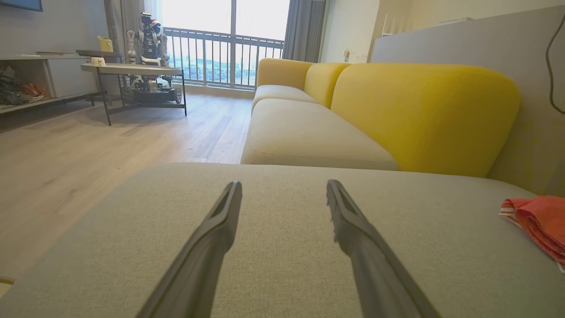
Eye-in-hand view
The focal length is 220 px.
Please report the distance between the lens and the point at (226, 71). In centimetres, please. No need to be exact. 373 cm
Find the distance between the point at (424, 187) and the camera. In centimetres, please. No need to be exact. 47 cm
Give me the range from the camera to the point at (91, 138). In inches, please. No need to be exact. 58 in
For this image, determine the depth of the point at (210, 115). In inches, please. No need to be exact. 95 in
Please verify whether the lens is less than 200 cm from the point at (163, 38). no
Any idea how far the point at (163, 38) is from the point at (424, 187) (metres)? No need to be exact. 3.05 m
